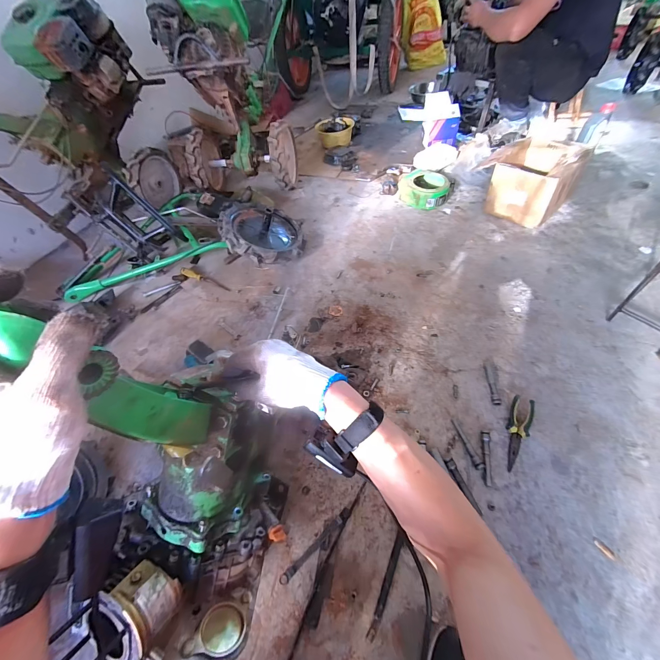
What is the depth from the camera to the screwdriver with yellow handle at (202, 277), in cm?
121.5
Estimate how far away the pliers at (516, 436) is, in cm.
75.6
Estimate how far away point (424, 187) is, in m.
1.40
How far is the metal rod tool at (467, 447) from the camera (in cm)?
75.2
